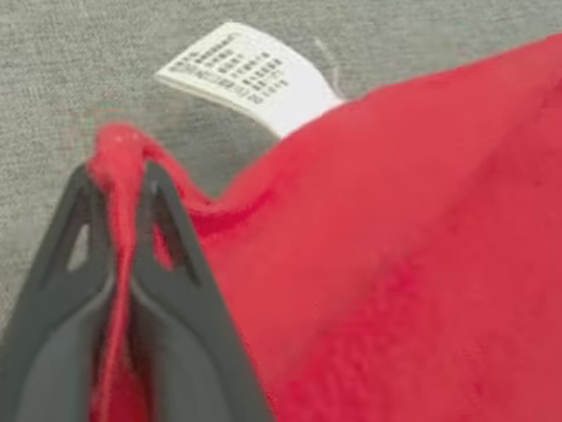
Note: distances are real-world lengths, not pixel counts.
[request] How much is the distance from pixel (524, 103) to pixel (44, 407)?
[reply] Approximately 0.151 metres.
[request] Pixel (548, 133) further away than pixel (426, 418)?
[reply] Yep.
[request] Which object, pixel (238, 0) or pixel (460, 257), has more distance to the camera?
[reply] Pixel (238, 0).
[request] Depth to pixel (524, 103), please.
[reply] Approximately 0.184 metres.
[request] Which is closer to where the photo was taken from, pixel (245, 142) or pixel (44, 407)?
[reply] Pixel (44, 407).
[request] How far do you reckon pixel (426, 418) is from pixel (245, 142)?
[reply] Approximately 0.068 metres.
